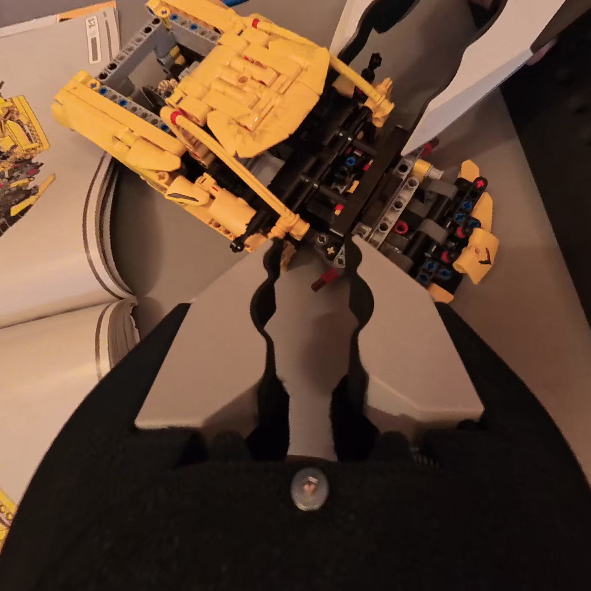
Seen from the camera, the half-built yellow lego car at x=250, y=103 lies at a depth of 5.5 in.
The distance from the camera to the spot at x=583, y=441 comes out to 6.2 in.
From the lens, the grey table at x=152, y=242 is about 8.3 in away.
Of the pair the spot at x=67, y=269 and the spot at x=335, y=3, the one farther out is the spot at x=335, y=3.
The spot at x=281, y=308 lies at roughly 7.5 in from the camera.
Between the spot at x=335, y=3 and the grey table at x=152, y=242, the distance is 9.0 in.
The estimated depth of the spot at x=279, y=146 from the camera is 6.6 in.
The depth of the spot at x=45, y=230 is 7.2 in.
